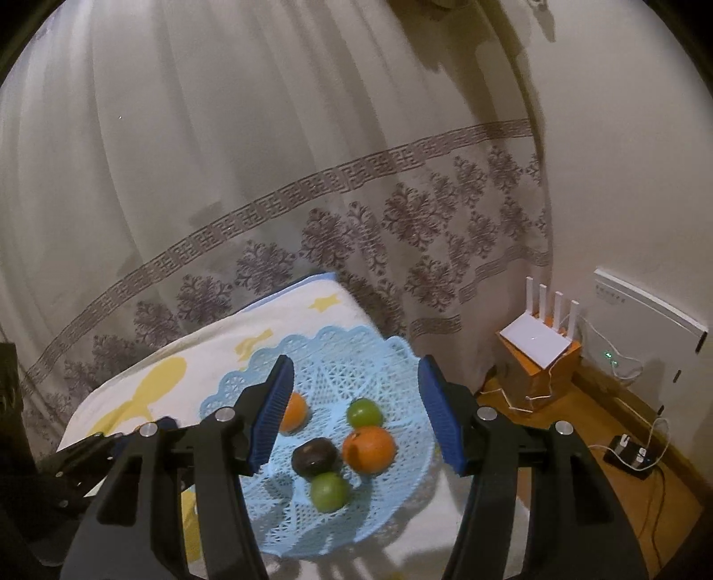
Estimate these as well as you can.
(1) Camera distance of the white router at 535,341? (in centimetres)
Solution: 71.6 centimetres.
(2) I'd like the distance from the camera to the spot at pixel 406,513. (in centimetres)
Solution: 14.1 centimetres.
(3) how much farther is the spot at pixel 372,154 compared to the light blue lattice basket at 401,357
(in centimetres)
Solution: 24.9 centimetres.
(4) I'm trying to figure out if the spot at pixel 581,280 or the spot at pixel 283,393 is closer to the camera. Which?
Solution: The spot at pixel 283,393.
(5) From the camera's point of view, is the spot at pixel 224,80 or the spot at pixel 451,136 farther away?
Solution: The spot at pixel 451,136.
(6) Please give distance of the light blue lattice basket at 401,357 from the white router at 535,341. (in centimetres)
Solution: 73.6 centimetres.
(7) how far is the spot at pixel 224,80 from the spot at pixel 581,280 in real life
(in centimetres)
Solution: 105.3 centimetres.
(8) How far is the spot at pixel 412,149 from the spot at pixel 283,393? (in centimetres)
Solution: 48.8 centimetres.
